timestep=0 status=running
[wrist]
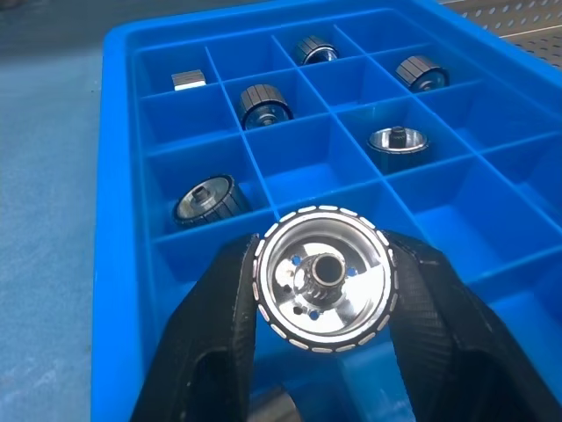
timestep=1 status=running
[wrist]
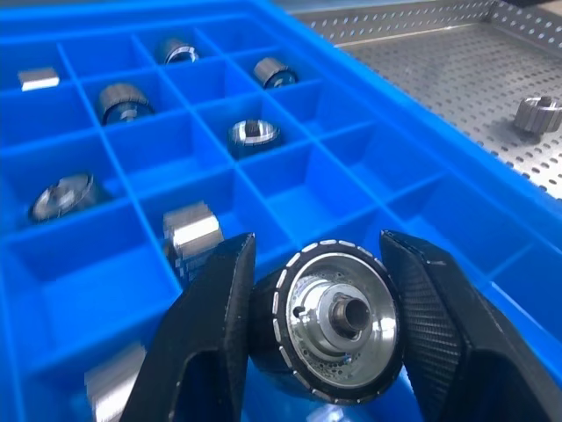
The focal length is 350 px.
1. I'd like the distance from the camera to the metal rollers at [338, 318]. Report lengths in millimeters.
72
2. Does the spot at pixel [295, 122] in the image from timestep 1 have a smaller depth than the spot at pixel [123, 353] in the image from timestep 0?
Nope
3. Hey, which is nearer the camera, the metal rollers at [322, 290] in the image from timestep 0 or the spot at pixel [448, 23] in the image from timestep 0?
metal rollers at [322, 290] in the image from timestep 0
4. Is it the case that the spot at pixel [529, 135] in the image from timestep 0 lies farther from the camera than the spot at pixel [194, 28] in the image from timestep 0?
Nope
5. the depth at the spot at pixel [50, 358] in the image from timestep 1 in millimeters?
101
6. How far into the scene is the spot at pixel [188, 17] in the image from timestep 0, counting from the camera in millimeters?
240
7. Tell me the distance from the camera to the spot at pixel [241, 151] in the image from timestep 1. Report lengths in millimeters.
210
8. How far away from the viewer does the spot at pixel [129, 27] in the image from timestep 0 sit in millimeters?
233
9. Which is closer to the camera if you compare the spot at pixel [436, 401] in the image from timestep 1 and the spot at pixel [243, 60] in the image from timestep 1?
spot at pixel [436, 401] in the image from timestep 1
